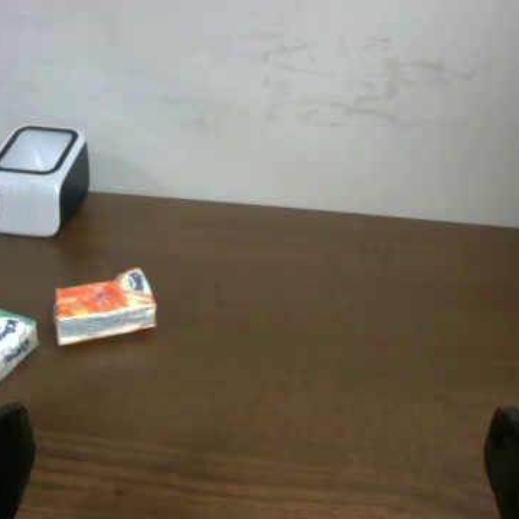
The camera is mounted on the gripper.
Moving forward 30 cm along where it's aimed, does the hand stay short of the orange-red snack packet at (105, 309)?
No
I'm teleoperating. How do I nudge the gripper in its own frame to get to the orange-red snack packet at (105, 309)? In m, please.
0.116 left, 0.112 down, 0.235 forward
